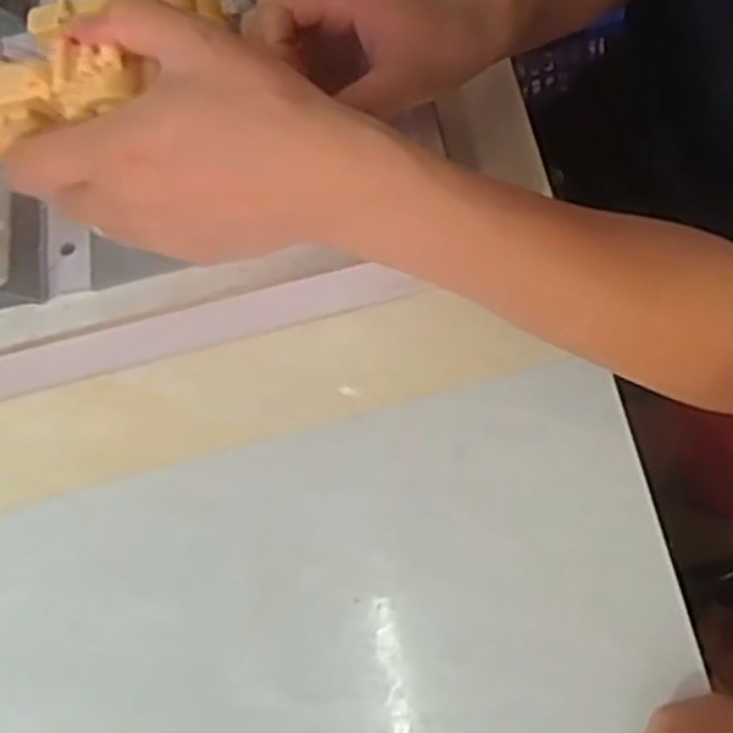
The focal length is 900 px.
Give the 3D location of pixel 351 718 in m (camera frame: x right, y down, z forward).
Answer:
(-0.002, 0.175, 0.505)

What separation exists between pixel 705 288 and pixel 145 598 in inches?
13.47

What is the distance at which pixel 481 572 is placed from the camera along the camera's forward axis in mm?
512

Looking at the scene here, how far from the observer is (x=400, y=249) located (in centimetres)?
39.3

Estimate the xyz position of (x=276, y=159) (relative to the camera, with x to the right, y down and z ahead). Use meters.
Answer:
(-0.036, -0.086, 0.374)

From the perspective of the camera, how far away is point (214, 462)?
560mm

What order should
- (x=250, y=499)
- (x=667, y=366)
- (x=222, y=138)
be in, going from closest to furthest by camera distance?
(x=222, y=138)
(x=667, y=366)
(x=250, y=499)

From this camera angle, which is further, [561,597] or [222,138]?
[561,597]

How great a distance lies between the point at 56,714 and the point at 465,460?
9.49 inches

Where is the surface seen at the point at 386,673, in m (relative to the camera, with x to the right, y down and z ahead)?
(0.015, 0.156, 0.510)

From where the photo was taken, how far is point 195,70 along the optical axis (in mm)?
368

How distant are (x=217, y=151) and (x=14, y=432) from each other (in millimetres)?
292

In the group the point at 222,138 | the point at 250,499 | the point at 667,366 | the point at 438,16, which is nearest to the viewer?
the point at 222,138

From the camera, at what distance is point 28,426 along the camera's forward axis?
0.595 meters

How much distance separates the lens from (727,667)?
108.2cm

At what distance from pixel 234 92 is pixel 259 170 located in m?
0.033

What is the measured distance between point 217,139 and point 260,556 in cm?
25.3

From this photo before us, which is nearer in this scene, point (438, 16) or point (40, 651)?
point (438, 16)

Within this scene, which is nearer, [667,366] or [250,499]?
[667,366]

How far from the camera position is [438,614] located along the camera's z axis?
50.9 centimetres

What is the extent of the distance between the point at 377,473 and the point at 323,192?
209 millimetres

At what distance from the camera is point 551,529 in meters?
0.507

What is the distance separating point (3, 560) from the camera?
0.576 metres
